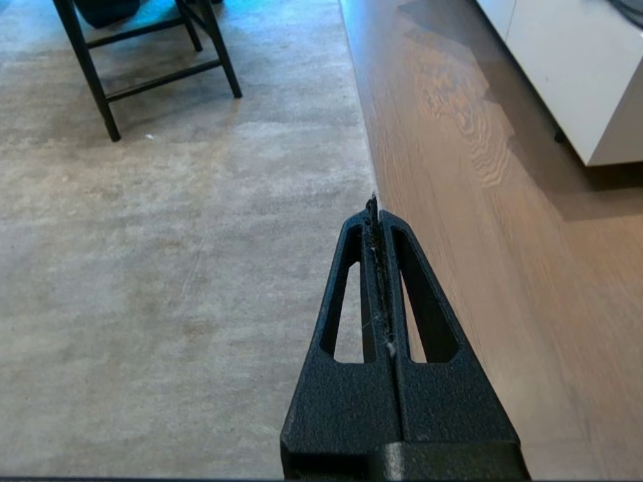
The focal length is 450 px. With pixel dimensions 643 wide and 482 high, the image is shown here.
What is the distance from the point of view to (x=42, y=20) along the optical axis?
192.1 centimetres

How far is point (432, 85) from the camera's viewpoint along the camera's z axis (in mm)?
1430

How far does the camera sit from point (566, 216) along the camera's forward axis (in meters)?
1.055

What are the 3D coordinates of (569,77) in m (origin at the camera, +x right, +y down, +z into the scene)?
(0.594, -0.391, 1.045)

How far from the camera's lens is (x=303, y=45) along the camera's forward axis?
164.1 cm

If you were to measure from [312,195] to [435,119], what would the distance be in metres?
0.470

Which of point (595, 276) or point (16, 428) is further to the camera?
point (595, 276)

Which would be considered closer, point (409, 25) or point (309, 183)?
point (309, 183)

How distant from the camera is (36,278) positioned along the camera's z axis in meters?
1.048

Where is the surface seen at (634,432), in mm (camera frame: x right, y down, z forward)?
(545, 334, 740)

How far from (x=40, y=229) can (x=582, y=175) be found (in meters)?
1.403

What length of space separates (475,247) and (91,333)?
867 millimetres

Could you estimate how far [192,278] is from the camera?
1020mm

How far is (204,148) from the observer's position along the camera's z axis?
51.37 inches

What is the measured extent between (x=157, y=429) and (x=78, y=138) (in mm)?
971

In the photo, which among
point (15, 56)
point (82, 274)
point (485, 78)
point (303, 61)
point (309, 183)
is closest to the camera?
point (82, 274)

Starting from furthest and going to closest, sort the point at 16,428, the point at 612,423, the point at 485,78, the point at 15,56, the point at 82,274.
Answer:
the point at 15,56 > the point at 485,78 > the point at 82,274 > the point at 16,428 > the point at 612,423

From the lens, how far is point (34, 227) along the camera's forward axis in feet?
3.783

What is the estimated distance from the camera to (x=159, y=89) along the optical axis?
151.5cm

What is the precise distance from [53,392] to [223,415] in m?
0.349

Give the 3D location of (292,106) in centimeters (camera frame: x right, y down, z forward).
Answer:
(-9.1, -42.1, 140.8)

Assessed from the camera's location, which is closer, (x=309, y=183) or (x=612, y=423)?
(x=612, y=423)

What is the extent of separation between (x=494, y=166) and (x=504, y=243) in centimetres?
26.4
